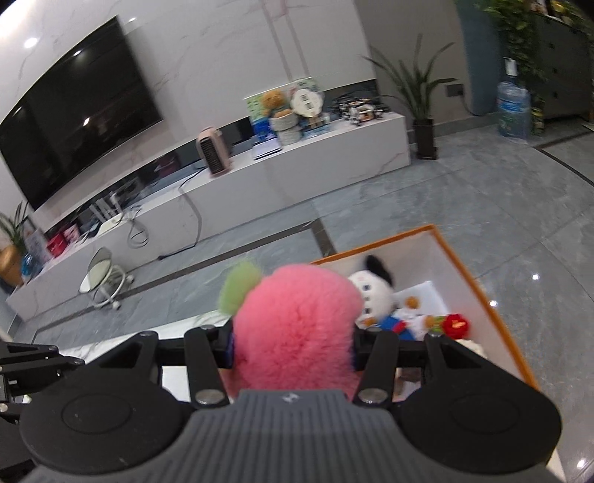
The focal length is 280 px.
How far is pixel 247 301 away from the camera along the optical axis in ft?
0.348

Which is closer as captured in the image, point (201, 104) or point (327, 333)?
point (327, 333)

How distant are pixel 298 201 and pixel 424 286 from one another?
1146mm

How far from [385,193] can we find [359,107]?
19.44 inches

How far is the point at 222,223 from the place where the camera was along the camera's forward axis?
4.856 feet

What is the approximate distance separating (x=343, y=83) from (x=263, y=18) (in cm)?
58.6

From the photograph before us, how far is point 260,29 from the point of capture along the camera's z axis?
3.631 feet

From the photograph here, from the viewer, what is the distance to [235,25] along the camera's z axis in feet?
3.504

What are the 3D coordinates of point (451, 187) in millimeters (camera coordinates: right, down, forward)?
(783, -311, 1186)

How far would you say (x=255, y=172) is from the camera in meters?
1.343

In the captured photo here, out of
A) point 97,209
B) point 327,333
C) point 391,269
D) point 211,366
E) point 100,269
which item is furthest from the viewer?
point 97,209

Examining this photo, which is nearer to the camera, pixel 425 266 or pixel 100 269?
pixel 425 266

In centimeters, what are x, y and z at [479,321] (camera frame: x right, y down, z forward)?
(20.8, 7.8, 25.1)

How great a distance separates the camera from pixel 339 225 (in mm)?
1242

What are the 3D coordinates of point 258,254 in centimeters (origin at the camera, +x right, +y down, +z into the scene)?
(-15.4, 1.6, 127.2)

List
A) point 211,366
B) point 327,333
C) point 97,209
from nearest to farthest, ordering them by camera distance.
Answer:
point 211,366 → point 327,333 → point 97,209

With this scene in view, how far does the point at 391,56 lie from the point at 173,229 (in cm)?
161.8

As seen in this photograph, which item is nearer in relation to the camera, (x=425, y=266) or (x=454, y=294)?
(x=454, y=294)

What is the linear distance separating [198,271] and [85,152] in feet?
3.271

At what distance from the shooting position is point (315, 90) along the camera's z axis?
1320 mm

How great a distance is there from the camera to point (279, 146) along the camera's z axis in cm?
136.8

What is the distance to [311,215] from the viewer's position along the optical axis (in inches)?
53.97

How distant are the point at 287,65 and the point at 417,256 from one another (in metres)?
1.358
